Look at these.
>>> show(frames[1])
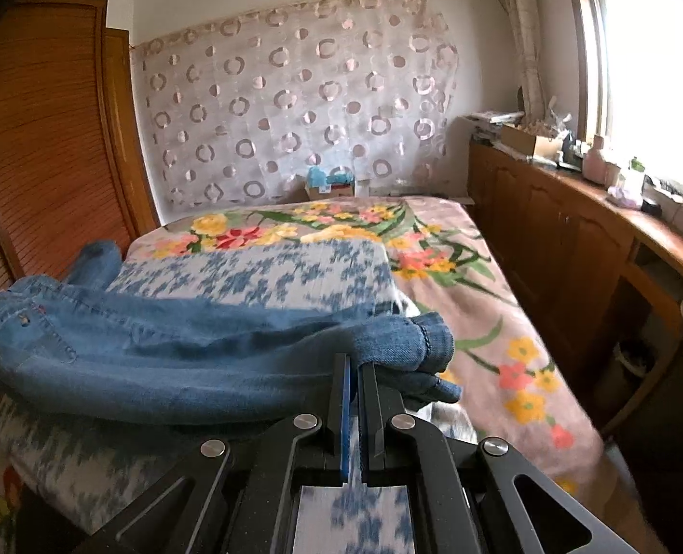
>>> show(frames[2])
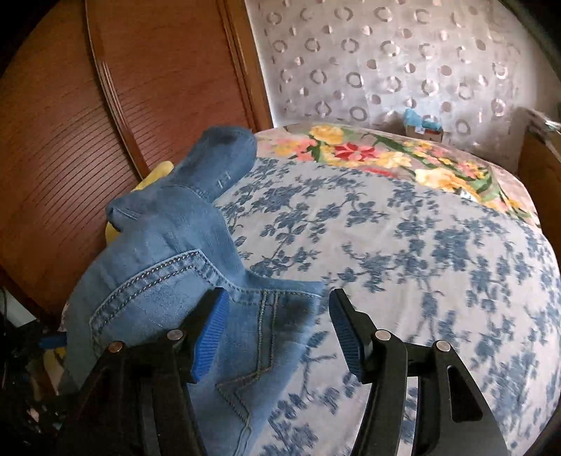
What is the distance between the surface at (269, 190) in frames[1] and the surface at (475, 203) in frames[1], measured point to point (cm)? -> 142 centimeters
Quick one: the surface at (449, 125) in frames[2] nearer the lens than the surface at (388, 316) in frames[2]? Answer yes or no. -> No
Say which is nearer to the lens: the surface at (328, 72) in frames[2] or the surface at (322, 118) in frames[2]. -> The surface at (328, 72) in frames[2]
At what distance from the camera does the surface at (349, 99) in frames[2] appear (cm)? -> 146 centimeters
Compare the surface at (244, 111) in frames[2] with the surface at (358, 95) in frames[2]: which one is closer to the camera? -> The surface at (244, 111) in frames[2]
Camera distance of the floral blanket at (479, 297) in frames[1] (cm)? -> 70 centimeters
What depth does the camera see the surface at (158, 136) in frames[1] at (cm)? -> 178 centimeters
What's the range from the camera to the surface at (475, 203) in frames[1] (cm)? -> 184 centimeters
